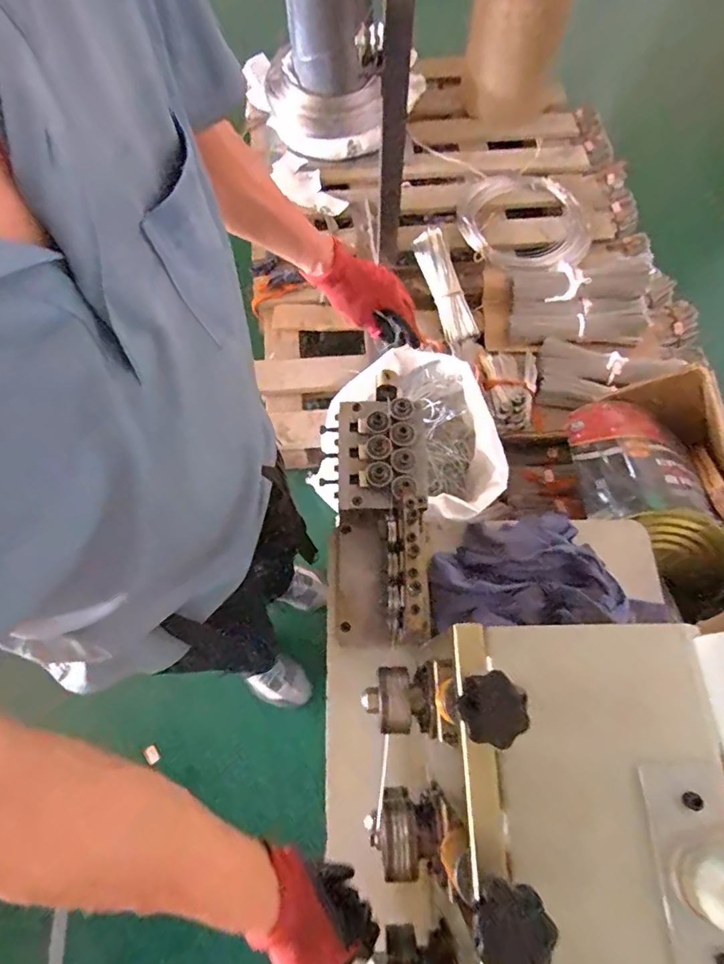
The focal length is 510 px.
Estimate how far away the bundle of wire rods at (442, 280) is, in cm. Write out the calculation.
Opposite edges: (424, 232), (464, 342)
Real span ≈ 30.8 cm
Apparent span = sqrt((464 - 424)^2 + (342 - 232)^2) = 117 px
Depth = focal length * real span / apparent span = 510 * 30.8 / 117 = 134.3 cm
